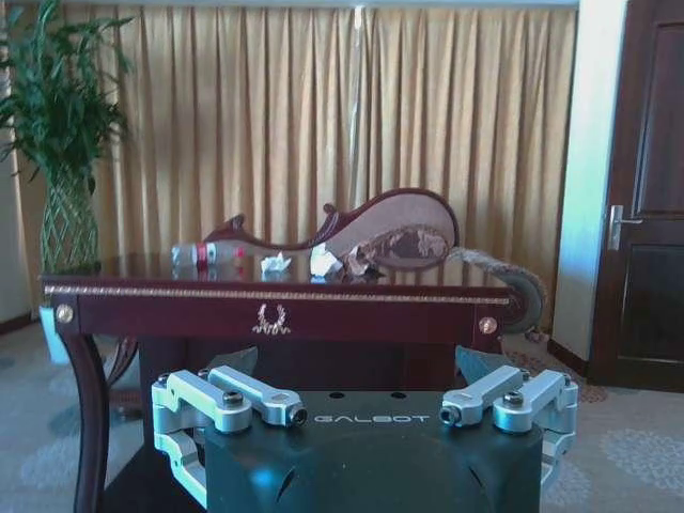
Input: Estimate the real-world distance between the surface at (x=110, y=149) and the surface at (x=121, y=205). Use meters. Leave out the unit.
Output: 0.42
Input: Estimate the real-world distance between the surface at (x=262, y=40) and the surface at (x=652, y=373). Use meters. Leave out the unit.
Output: 3.19
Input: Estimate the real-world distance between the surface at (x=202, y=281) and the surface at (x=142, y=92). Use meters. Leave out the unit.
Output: 2.59
